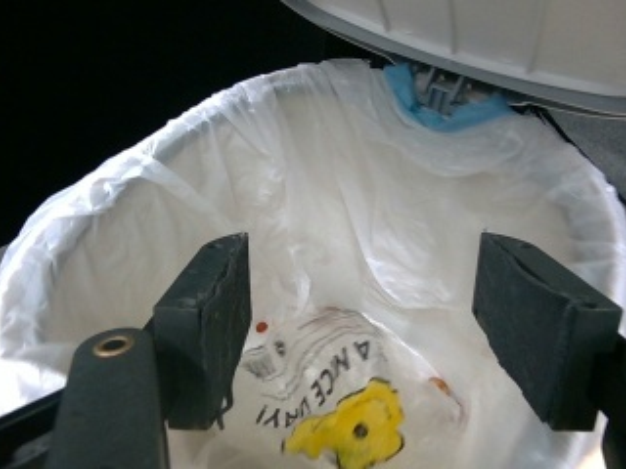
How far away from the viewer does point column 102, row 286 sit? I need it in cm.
Around 18.0 centimeters
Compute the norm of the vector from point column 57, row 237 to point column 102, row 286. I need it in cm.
Around 3.5 centimeters
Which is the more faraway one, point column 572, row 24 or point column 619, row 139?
Point column 619, row 139
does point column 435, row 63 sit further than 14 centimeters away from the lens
Yes
